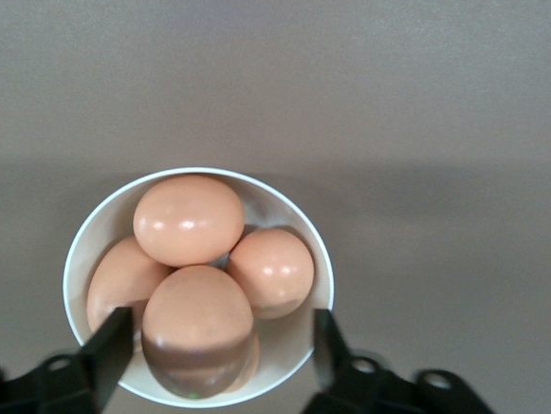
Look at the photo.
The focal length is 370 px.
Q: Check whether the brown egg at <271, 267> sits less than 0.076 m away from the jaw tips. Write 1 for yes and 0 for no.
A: 1
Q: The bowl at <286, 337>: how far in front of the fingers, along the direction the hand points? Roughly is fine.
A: 0.01 m
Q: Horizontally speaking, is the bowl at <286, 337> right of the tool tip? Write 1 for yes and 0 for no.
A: 1
